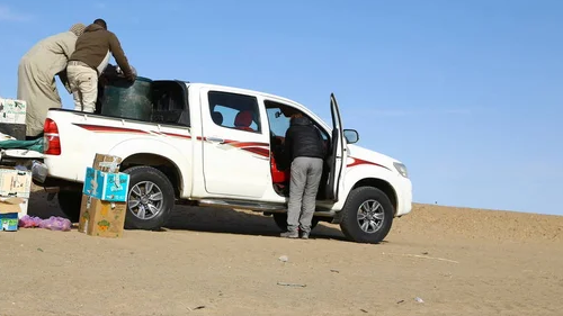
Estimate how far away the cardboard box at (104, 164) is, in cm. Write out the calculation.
Edge pixels: (93, 160), (120, 166)
Real size ≈ 32.2 cm
Apparent size = sqrt((120 - 93)^2 + (166 - 160)^2) = 28 px
Focal length ≈ 900 px
Depth = focal length * real size / apparent size = 900 * 32.2 / 28 = 1035.0 cm
